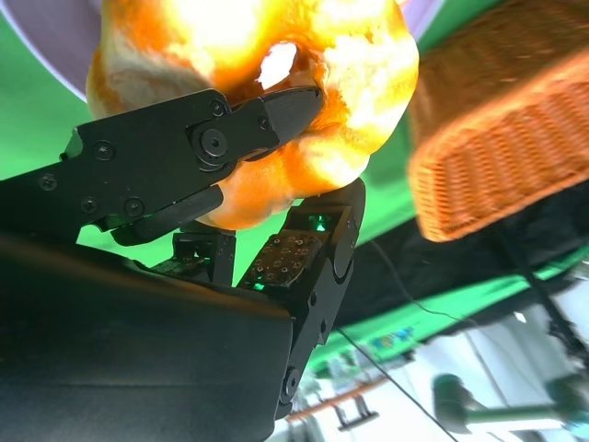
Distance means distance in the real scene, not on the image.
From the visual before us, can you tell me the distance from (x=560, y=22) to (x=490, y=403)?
1755 mm

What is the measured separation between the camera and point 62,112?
0.182 m

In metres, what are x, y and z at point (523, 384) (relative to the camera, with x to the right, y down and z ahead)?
(0.955, 0.704, 1.512)

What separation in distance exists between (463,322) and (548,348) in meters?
0.462

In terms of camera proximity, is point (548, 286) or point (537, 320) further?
point (537, 320)

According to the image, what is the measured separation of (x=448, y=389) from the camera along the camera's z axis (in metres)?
1.288

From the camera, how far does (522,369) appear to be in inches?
57.82

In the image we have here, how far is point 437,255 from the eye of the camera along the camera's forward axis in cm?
80.4

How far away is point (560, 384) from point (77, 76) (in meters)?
1.477

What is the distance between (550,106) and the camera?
33.5cm

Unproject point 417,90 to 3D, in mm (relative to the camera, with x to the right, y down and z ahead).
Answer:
(80, -88, 243)

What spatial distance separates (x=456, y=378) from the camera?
4.366 ft

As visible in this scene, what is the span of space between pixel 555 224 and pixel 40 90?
0.875 m

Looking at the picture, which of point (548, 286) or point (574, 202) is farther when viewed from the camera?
point (548, 286)

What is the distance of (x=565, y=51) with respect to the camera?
0.179 metres

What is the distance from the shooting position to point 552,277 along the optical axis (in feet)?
3.021

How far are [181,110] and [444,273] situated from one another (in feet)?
2.643

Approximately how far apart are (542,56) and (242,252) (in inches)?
11.46

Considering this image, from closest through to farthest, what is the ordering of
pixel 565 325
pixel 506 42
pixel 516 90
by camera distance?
pixel 516 90, pixel 506 42, pixel 565 325

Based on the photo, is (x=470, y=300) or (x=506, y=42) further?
(x=470, y=300)

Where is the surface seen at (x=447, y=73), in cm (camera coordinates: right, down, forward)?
(9.4, -9.4, 22.6)

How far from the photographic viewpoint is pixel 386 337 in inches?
33.47

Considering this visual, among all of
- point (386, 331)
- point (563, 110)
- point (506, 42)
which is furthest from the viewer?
point (386, 331)
